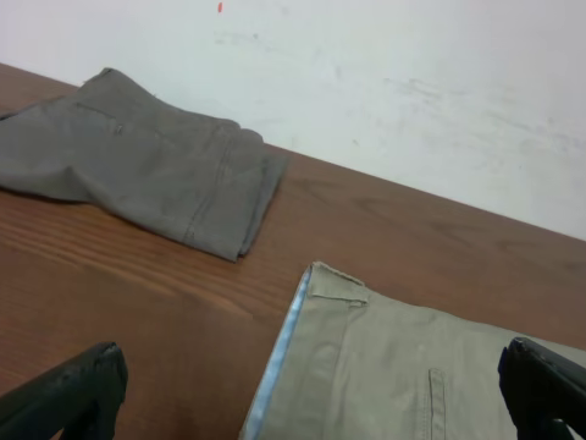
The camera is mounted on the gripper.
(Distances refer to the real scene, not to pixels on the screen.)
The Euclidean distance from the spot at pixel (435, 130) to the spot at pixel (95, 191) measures 44.0 cm.
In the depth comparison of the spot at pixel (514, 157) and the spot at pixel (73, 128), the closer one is the spot at pixel (73, 128).
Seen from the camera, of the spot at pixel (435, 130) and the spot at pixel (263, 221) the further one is the spot at pixel (435, 130).
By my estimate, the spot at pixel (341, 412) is 26.5 cm from the camera.
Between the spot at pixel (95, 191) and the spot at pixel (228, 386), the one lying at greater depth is the spot at pixel (95, 191).
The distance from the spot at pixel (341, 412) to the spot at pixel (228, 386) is 7.8 cm.
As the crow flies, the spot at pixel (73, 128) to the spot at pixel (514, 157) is 57.1 cm.
